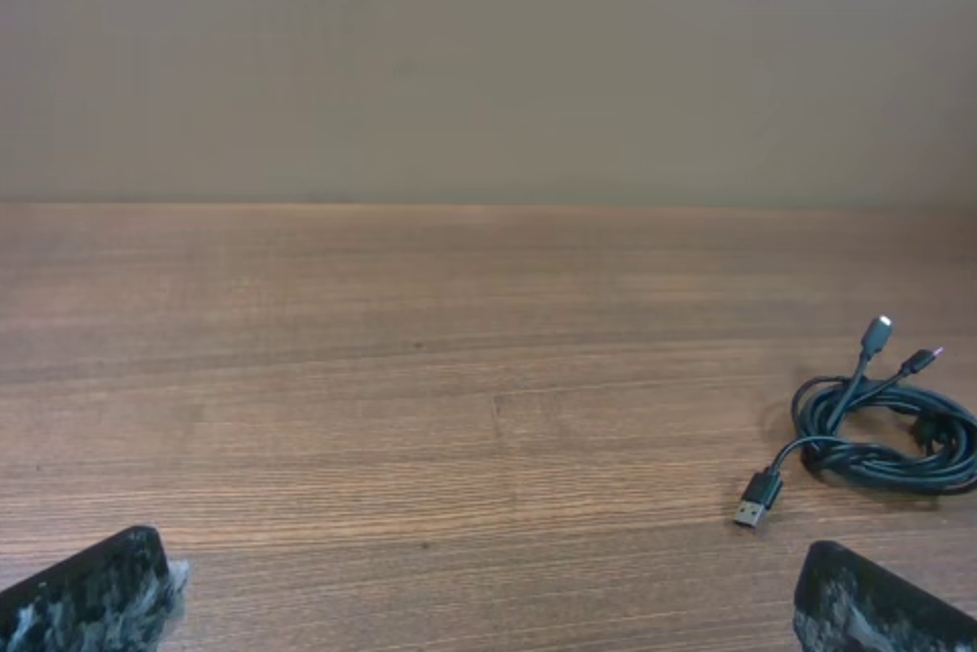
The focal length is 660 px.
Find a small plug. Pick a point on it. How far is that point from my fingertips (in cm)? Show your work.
Where the fingertips would meet: pixel (486, 568), depth: about 9.5 cm
Small plug: pixel (764, 484), depth: about 32.6 cm
Forward = object depth - fingertip depth = 32.6 - 9.5 = 23.1 cm
Right of the fingertips: about 13.6 cm
Down from the fingertips: about 4.1 cm
Straight-line distance = sqrt(forward^2 + right^2 + down^2) = sqrt(23.1^2 + 13.6^2 + 4.1^2) = 27.1 cm
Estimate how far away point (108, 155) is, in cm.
56.4
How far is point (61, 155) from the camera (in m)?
0.558
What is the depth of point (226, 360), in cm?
40.3
